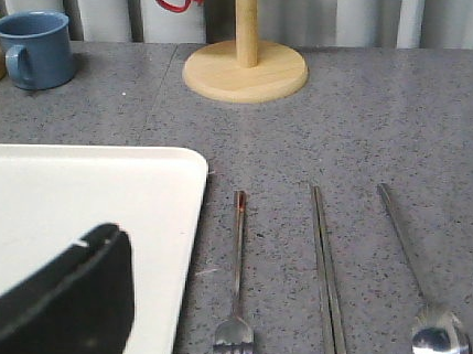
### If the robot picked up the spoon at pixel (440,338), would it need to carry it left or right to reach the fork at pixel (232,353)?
left

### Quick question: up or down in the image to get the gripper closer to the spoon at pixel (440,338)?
down

